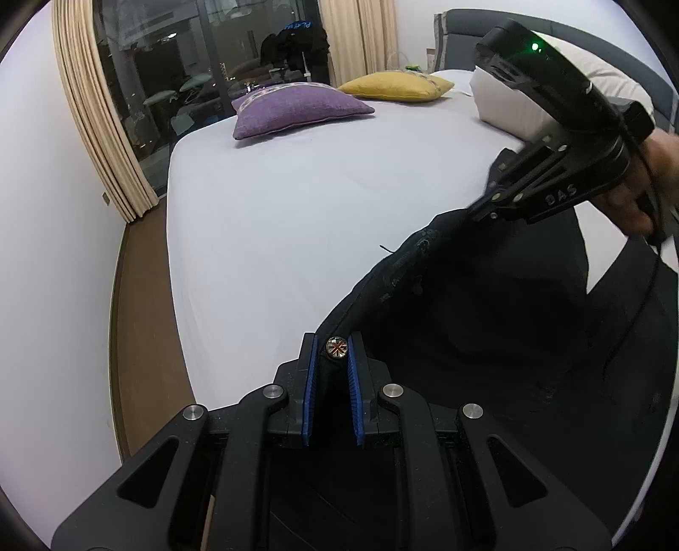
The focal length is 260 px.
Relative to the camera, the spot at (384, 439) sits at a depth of 0.067 meters.
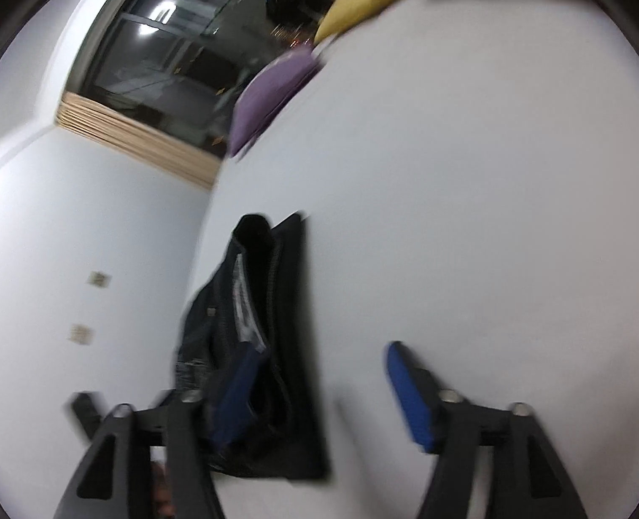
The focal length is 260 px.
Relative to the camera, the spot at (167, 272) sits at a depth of 1.531 meters.
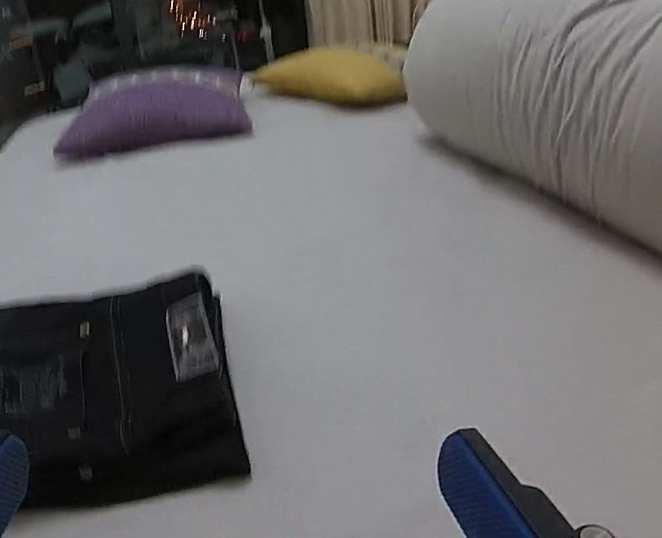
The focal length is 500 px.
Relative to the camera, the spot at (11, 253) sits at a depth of 0.696 meters.
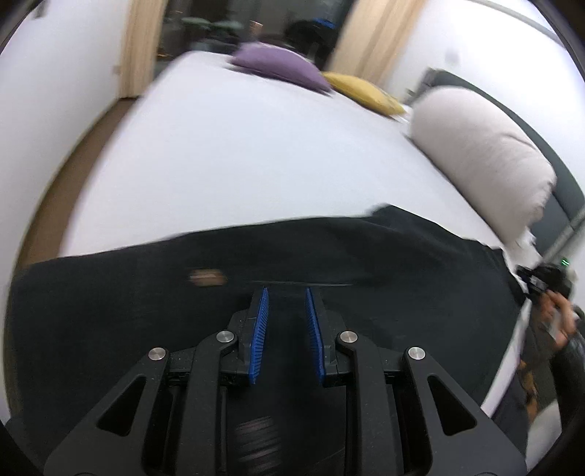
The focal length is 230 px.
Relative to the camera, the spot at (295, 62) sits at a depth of 0.683 meters.
